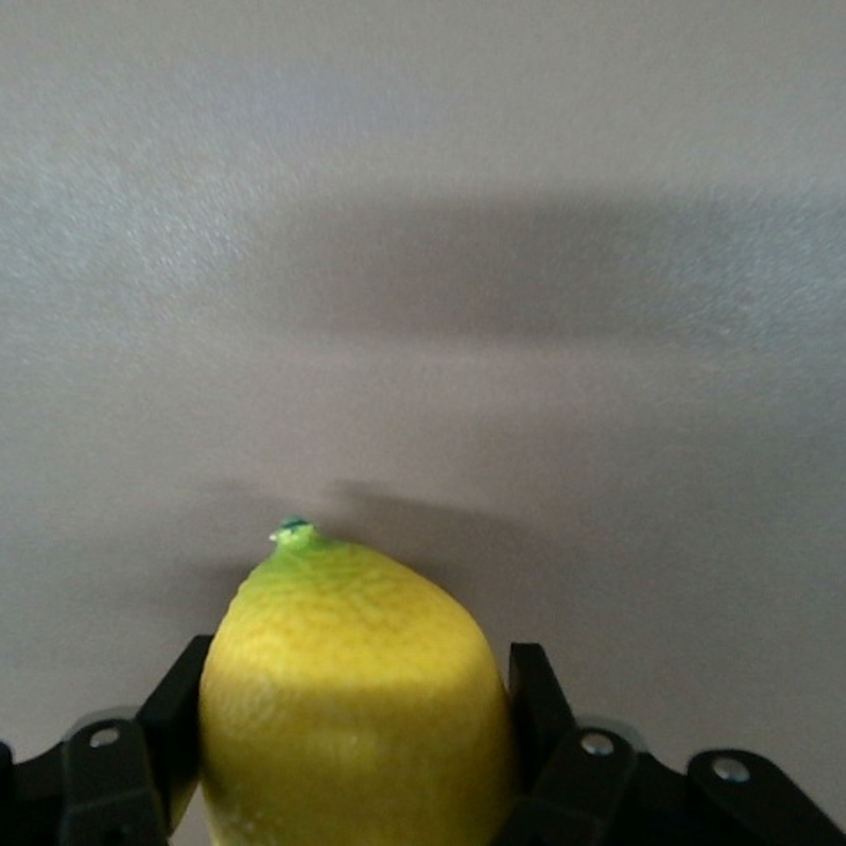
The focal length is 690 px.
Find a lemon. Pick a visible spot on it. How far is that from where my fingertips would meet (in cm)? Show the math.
Where the fingertips would meet: at (368, 688), depth: about 16.4 cm
Lemon: at (356, 718), depth: about 11.5 cm
Ahead = object depth - fingertip depth = 11.5 - 16.4 = -4.9 cm
Right of the fingertips: about 0.1 cm
Down from the fingertips: about -1.4 cm
Distance = sqrt(ahead^2 + right^2 + down^2) = sqrt((-4.9)^2 + 0.1^2 + (-1.4)^2) = 5.1 cm
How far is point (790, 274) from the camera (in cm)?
15.7
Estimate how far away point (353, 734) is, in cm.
11.4
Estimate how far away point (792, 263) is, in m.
0.156
